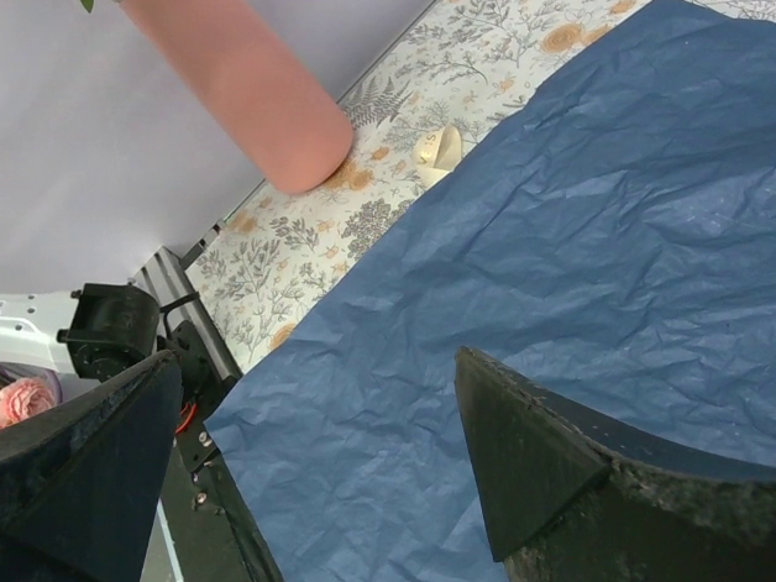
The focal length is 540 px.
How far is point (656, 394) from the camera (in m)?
0.303
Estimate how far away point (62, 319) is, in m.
0.468
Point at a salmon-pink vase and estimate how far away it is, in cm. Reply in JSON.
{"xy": [266, 98], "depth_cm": 56.2}
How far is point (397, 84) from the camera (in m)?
0.658
